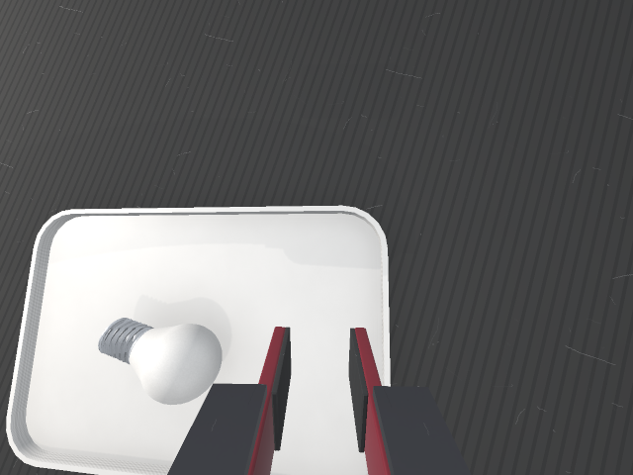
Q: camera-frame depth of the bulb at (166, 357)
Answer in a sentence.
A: Looking through the camera, the bulb at (166, 357) is about 15.2 centimetres away.
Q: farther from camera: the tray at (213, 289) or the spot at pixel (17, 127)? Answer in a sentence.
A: Seen from the camera, of the tray at (213, 289) and the spot at pixel (17, 127) the further one is the spot at pixel (17, 127).
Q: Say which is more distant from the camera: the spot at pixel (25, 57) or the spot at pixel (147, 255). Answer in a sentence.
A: Of the spot at pixel (25, 57) and the spot at pixel (147, 255), the one sitting further away is the spot at pixel (25, 57).
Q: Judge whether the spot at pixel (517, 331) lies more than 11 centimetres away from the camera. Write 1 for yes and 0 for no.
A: 1
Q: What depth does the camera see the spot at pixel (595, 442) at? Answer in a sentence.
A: From where the picture was taken, the spot at pixel (595, 442) is about 16.3 centimetres away.
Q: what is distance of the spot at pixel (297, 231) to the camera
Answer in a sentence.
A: The camera is separated from the spot at pixel (297, 231) by 20.1 centimetres.
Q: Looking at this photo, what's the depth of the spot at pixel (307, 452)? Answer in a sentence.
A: The depth of the spot at pixel (307, 452) is 18.0 centimetres.
